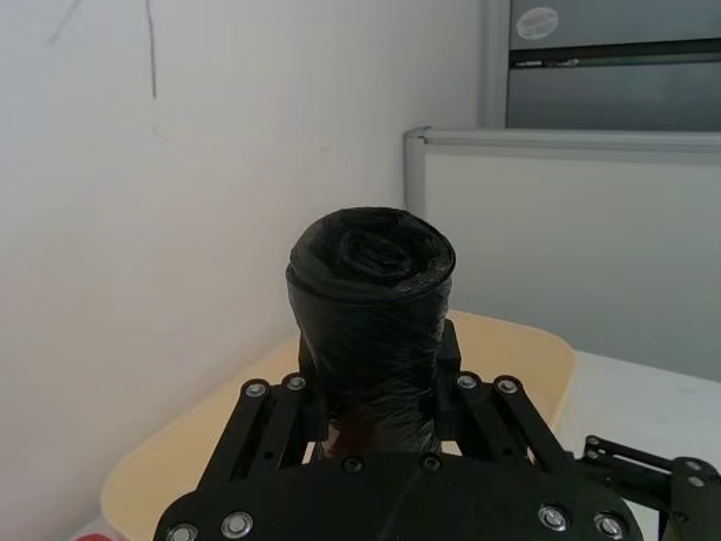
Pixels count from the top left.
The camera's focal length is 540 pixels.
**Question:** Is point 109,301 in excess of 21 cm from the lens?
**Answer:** yes

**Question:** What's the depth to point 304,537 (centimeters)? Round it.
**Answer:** 10 cm

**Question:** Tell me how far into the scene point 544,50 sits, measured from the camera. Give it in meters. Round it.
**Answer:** 0.89 m

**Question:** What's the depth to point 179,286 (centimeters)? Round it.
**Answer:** 47 cm

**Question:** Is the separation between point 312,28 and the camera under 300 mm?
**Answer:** no

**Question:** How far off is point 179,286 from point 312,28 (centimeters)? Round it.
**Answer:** 28 cm

